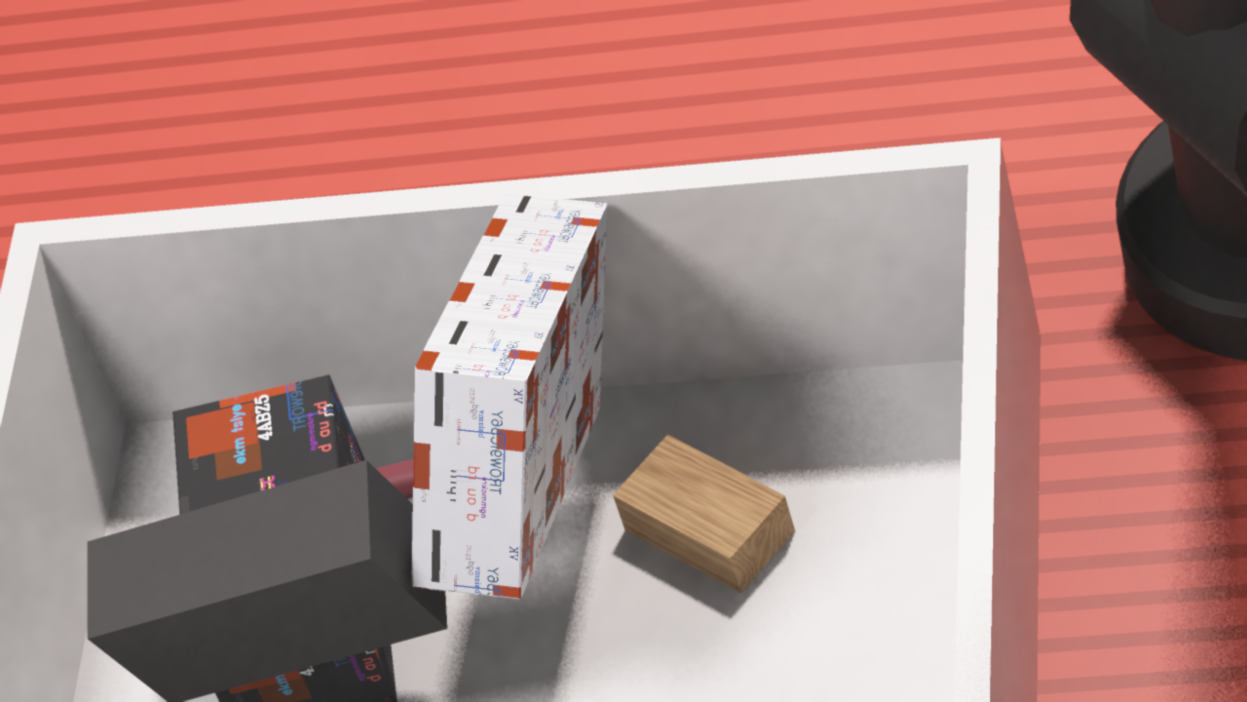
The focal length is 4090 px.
> Determine whether the spot at pixel (393,498) is positioned at a distance of less than 0.89 metres from the camera.
No
> Determine whether the block located at (260,585) is positioned at a distance of less than 3 metres from the camera.
Yes
> Determine whether the spot at pixel (960,196) is positioned at a distance of less than 4 metres from the camera.
Yes
> Determine whether the box located at (508,396) is positioned at a distance of less than 0.64 metres from the camera.
No
